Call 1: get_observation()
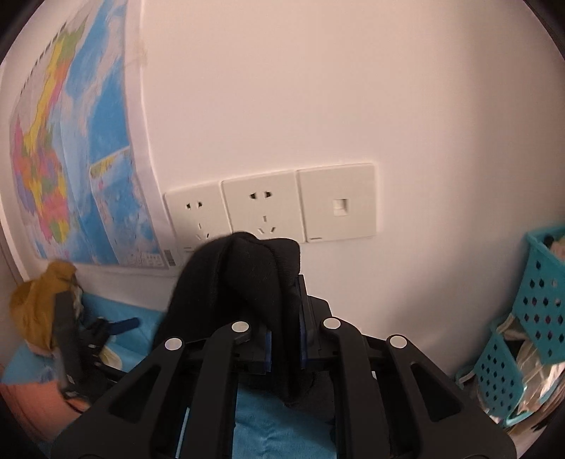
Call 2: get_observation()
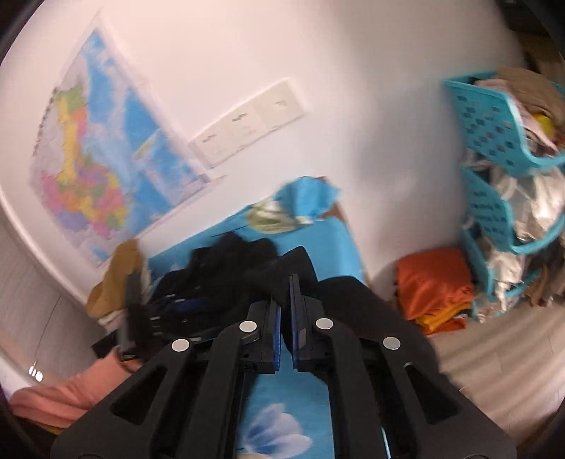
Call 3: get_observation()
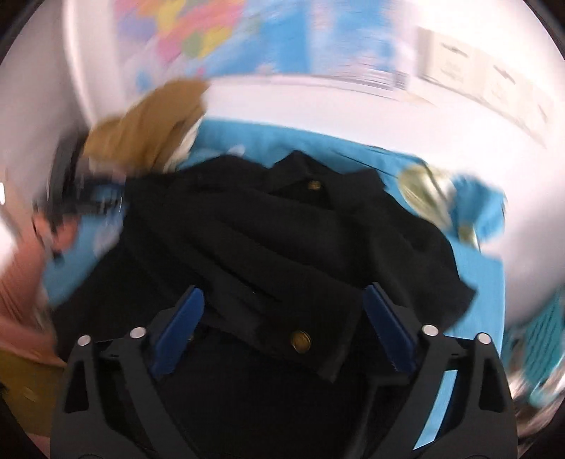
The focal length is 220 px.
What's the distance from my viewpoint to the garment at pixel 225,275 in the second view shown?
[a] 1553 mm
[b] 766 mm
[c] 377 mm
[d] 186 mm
c
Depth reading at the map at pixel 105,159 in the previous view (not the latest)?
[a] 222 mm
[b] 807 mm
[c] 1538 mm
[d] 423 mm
d
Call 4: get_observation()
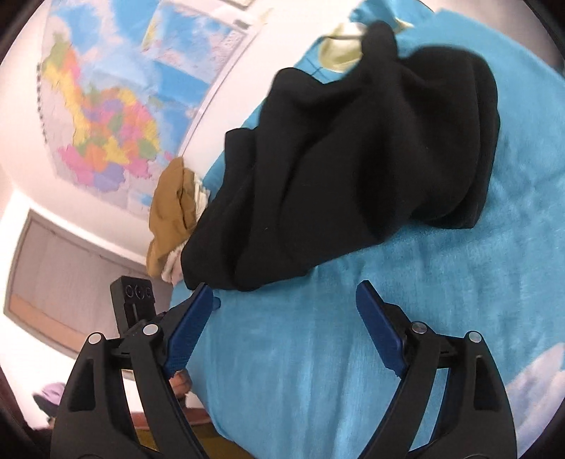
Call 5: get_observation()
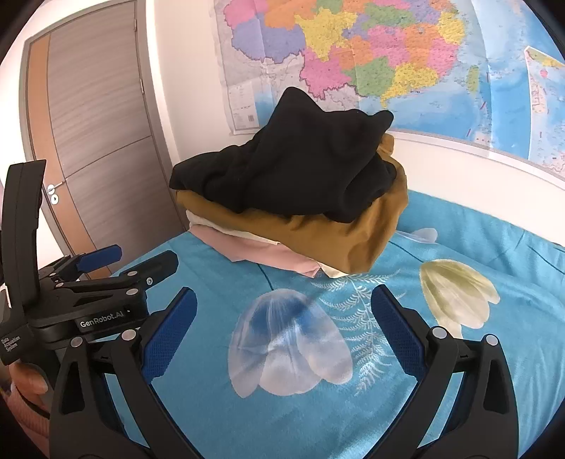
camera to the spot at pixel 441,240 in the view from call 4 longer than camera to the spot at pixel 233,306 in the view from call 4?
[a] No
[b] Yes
a
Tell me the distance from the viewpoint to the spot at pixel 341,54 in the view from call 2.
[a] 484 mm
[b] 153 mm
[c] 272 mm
c
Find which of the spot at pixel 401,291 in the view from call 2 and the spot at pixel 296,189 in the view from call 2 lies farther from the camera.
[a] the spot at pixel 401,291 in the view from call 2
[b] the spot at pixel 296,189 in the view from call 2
a
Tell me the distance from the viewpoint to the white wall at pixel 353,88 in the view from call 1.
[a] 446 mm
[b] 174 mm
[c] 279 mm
b
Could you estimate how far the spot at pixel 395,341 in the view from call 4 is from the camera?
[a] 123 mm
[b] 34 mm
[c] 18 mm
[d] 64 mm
d
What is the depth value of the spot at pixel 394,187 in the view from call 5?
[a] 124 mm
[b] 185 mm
b
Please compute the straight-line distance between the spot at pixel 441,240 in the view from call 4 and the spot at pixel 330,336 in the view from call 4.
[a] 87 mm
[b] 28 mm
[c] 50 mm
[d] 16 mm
a
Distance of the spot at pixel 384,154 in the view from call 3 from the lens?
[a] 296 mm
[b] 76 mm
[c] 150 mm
a
